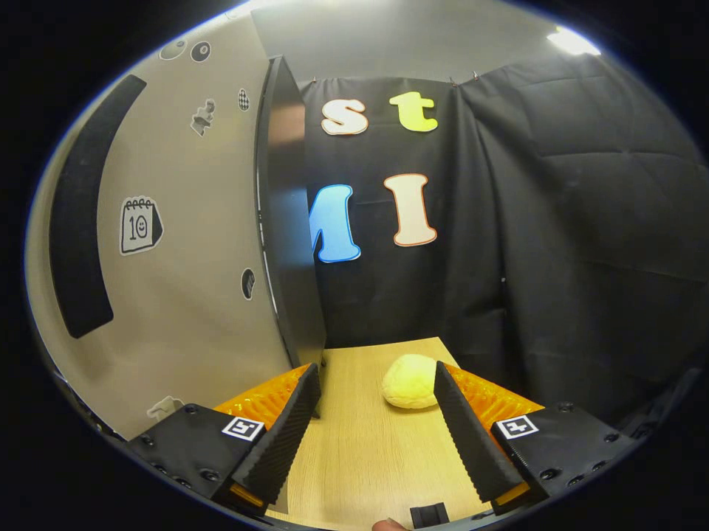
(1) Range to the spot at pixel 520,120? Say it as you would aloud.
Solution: fifty-four centimetres
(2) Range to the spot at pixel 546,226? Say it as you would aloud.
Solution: fifty-six centimetres
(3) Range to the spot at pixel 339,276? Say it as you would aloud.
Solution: eighty-one centimetres
